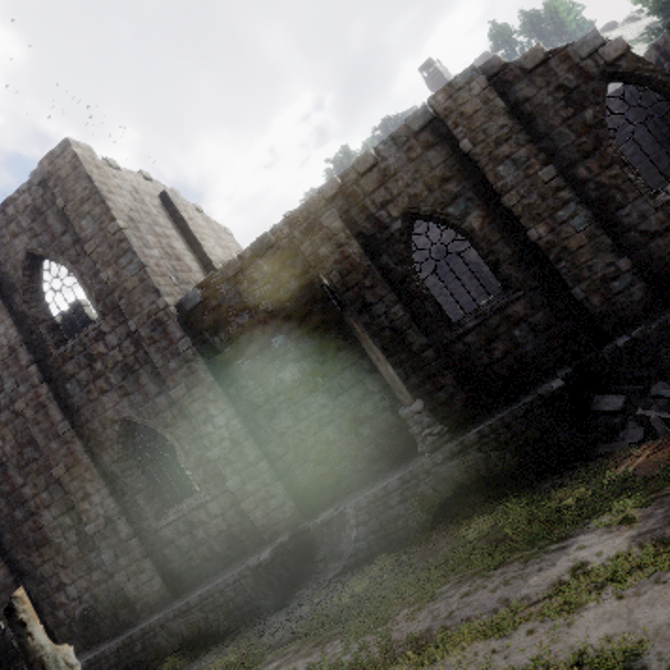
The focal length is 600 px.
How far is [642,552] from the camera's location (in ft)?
26.4

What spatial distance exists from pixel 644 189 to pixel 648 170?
20.2 m

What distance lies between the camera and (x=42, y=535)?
18.2 metres

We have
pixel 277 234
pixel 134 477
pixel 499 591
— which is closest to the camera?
pixel 499 591

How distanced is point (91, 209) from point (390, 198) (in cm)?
861

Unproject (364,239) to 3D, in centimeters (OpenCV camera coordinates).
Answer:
(68, -248, 1564)

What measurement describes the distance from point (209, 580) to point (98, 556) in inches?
154

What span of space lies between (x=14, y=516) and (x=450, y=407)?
1396 centimetres

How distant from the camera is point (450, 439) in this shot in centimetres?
1384

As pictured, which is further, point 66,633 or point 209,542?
point 66,633

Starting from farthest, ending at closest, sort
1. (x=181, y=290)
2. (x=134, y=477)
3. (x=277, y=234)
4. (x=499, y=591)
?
(x=181, y=290) → (x=134, y=477) → (x=277, y=234) → (x=499, y=591)

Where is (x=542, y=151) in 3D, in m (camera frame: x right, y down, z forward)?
(4.82, -4.36, 14.66)

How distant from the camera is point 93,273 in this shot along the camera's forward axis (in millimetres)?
17267

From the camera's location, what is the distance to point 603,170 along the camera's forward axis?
14450 mm

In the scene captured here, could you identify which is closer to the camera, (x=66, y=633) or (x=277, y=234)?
(x=277, y=234)

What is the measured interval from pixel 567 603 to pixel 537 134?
10.6 metres

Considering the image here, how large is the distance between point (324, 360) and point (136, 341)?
5620mm

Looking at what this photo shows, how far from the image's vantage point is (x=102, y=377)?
57.0 ft

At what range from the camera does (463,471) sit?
13512 millimetres

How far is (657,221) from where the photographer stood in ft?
47.0

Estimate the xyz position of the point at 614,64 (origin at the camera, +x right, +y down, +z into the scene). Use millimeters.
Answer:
(6279, -6181, 14261)

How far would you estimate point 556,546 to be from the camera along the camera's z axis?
9.68 metres

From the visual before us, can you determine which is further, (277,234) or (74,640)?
(74,640)
